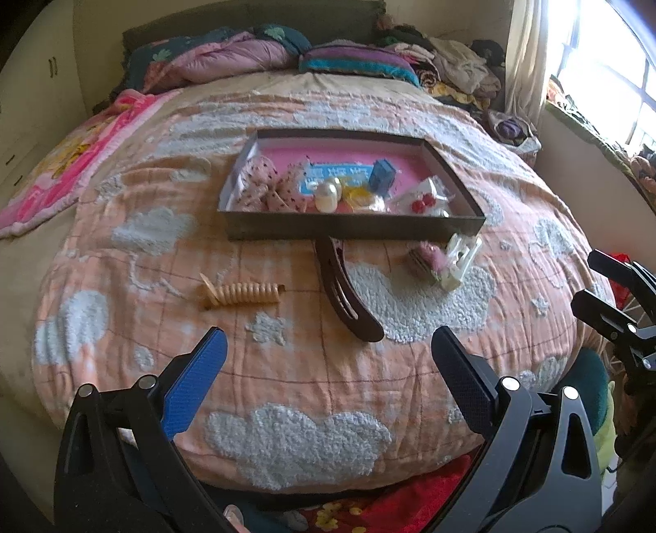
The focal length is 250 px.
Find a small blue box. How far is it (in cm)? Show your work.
Location: (381, 174)
Edge pixels: (370, 173), (394, 182)
Span in pixels = √((394 - 370)² + (182 - 173)²) = 26 px
Physical span ≈ 3.2 cm
Depth = focal length × physical span / span in pixels = 250 × 3.2 / 26 = 30.8 cm
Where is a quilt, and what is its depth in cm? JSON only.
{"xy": [287, 381], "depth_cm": 18.2}
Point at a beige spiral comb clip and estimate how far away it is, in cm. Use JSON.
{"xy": [238, 293], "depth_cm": 21.0}
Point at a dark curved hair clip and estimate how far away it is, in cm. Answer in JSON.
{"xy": [349, 299], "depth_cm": 20.8}
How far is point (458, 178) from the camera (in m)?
0.313
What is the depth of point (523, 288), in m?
0.246
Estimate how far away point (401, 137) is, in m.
0.399
